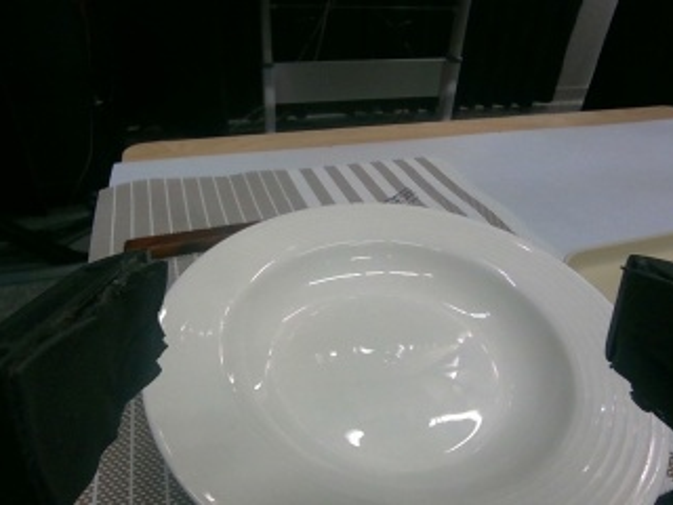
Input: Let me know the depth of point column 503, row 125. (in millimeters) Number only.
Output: 582
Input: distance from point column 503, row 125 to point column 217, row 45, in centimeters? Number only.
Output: 123.9
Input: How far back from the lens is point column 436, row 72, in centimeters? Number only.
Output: 172.7
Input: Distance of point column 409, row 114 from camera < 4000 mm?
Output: yes
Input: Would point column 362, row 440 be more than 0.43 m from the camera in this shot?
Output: no
